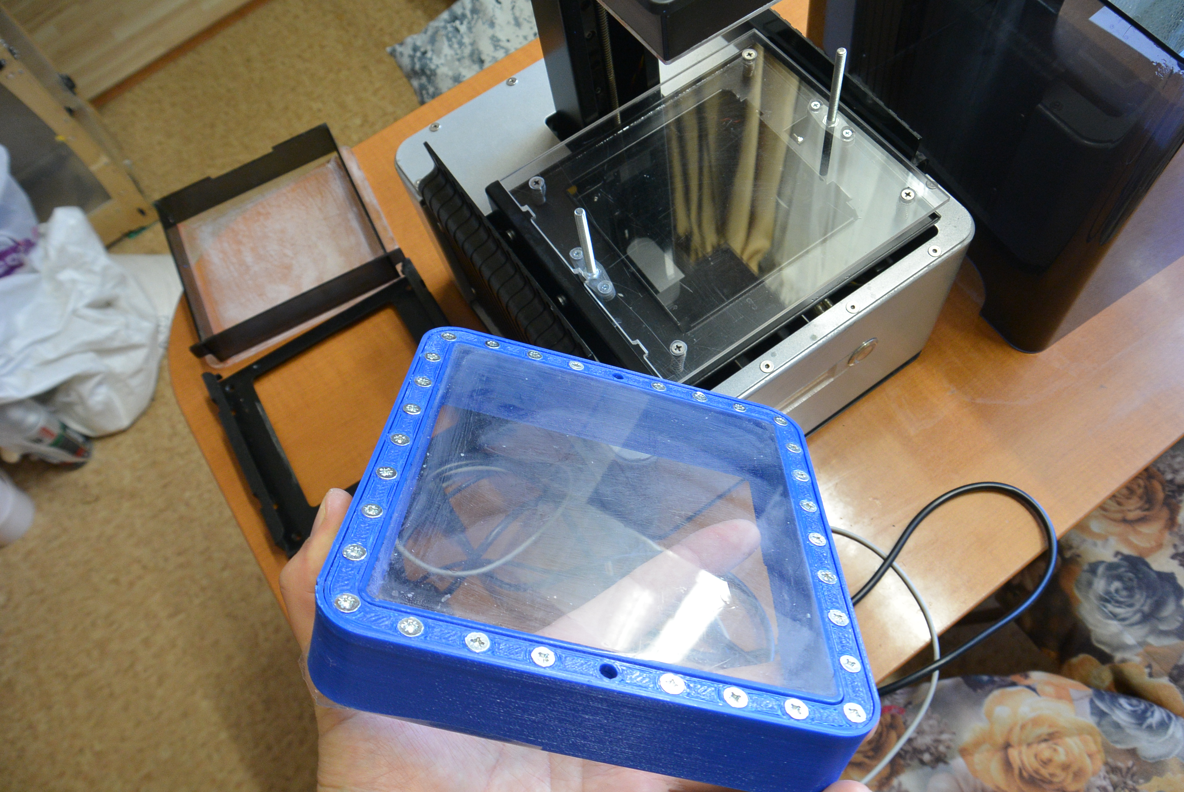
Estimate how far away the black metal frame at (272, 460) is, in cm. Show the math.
Edges: (231, 445), (447, 322)
True size ≈ 19.9 cm
Size in the image = √((447 - 231)² + (445 - 322)²) = 249 px
Focal length ≈ 890 px
Depth = focal length × true size / size in the image = 890 × 19.9 / 249 = 71.1 cm
